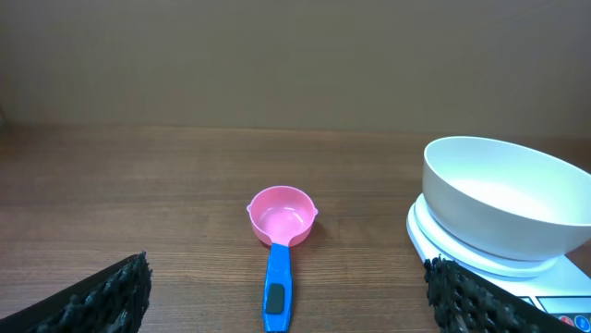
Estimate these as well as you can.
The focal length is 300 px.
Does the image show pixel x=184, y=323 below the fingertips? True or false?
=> True.
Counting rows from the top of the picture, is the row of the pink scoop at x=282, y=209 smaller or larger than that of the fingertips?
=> Smaller.
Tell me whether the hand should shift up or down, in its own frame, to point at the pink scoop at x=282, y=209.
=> Down.
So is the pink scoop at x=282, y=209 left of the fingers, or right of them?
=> Left.
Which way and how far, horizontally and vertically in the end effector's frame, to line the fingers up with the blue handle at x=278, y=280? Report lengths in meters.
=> Left 0.015 meters, down 0.141 meters.
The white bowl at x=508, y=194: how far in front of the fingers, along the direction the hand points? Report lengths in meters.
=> ~0.236 meters.
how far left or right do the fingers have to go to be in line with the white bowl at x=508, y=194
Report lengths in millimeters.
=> Right 256 millimeters.
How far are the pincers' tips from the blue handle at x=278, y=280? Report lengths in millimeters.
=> ~192 millimeters.
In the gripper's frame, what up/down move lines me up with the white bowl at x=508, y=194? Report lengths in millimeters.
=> Down 114 millimeters.
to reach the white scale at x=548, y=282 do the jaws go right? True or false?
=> True.
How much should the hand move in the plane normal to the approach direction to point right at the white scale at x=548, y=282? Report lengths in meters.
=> Right 0.241 meters, down 0.150 meters.
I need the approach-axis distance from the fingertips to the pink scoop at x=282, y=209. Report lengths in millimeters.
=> ~238 millimeters.
